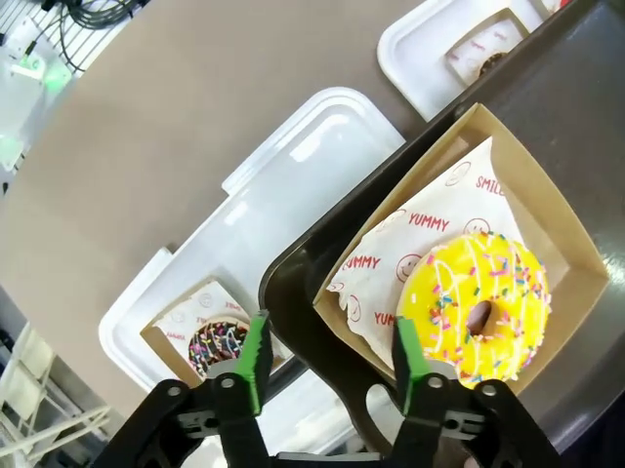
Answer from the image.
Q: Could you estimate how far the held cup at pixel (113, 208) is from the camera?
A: not in frame
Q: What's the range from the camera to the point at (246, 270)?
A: 40.9 centimetres
